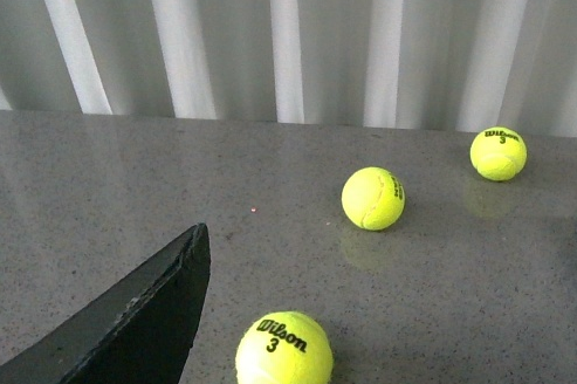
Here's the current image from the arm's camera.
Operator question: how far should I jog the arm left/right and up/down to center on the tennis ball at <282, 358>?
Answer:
Left 0.056 m and down 0.206 m
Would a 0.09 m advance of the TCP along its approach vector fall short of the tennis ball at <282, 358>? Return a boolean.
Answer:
True
